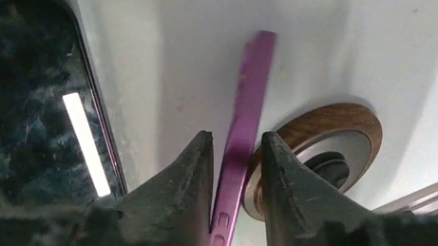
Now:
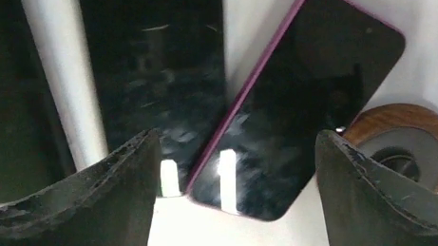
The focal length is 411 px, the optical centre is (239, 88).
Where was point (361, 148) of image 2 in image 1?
[288, 164]
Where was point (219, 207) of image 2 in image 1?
out of view
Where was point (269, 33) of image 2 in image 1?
[160, 69]
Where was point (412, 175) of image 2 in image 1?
[341, 172]
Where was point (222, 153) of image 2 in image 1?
hidden
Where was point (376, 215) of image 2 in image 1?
on the gripper
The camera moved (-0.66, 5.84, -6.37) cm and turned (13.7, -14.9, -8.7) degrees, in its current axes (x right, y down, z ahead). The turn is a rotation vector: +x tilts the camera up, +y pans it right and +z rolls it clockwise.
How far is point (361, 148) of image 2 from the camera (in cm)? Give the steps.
In image 1: (288, 164)
Lens distortion: small
Without the rotation = (288, 164) rotated by (-13.7, 14.9, 8.7) degrees = (389, 299)
Disparity in y = 299 - 148 = 151 px
Pixels from centre = 299 - 88 = 211 px
Depth = (focal length · move down - pixels from centre · move ahead) / disparity = (411 · 5.84 - 211 · (-6.37)) / 151 = (2400.24 - (-1344.07)) / 151 = 3744.31 / 151 = 24.8 cm
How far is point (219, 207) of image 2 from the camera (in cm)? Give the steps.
In image 1: out of view, so can't triangulate
Estimated depth ≈ 25.8 cm
